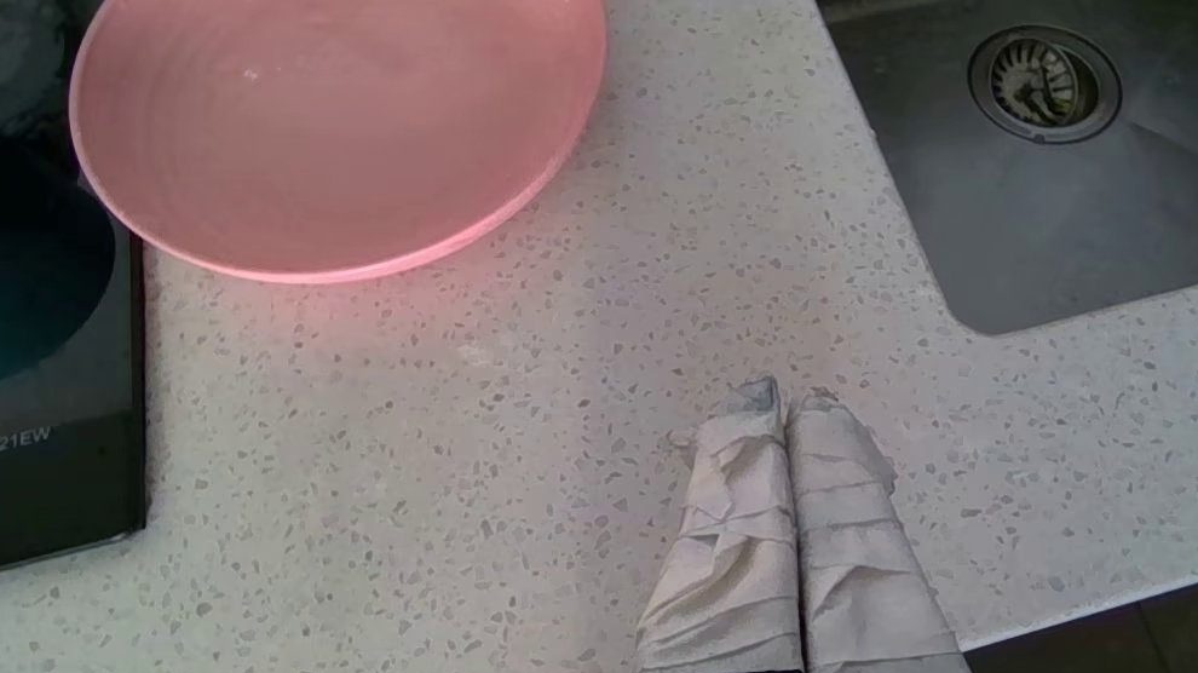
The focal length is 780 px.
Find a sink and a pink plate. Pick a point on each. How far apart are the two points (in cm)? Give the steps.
Sink: pixel (1133, 170), depth ≈ 30.7 cm
Pink plate: pixel (333, 126), depth ≈ 31.2 cm
Difference in the image plane ≈ 31.9 cm
Depth difference = 31.2 − 30.7 = 0.5 cm
Distance = √(difference in the image plane² + depth difference²) = √(31.9² + 0.5²) = 31.9 cm
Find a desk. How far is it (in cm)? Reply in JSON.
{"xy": [467, 510], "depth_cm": 26.8}
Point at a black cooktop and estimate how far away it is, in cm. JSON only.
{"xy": [30, 485], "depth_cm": 26.9}
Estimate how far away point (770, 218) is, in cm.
30.0
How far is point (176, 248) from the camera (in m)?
0.261
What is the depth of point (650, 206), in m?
0.304
